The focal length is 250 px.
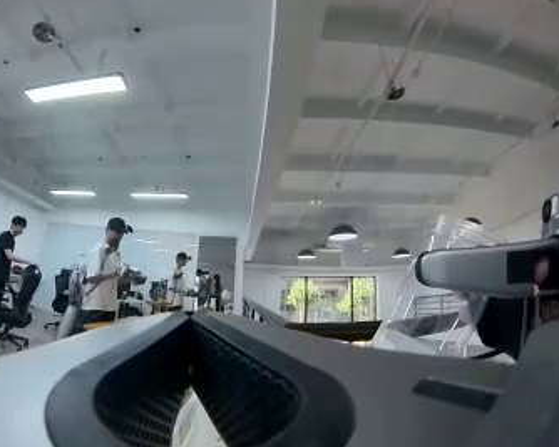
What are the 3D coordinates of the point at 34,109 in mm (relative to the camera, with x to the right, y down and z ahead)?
(-4015, -1914, 2644)

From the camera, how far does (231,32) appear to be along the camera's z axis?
90.68 inches

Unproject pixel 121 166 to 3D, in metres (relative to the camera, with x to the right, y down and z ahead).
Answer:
(-3.494, -1.261, 4.805)

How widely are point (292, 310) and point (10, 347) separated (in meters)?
5.610

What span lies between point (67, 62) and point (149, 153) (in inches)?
100.07

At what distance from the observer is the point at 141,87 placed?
283.8 cm

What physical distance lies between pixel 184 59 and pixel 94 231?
4853mm

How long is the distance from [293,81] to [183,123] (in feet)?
10.246

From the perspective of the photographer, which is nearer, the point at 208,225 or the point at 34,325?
the point at 34,325

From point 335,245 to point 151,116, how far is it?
550.1 centimetres

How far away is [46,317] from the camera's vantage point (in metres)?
3.839

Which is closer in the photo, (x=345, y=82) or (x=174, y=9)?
(x=174, y=9)

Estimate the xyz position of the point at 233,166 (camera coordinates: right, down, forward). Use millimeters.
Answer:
(-957, -1230, 5343)

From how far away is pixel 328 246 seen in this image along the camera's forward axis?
6948 mm

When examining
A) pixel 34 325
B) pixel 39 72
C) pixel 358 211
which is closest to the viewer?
pixel 39 72

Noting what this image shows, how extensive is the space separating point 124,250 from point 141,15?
511.7 cm

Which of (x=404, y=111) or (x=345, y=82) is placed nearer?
(x=345, y=82)

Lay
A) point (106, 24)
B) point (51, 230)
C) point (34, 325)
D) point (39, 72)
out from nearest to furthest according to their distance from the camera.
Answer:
point (106, 24) < point (39, 72) < point (34, 325) < point (51, 230)

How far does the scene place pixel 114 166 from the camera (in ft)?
15.536

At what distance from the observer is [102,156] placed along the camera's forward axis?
14.566ft

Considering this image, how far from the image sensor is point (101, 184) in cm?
540.3

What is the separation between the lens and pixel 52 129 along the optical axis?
324.4 centimetres

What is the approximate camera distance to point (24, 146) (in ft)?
11.456
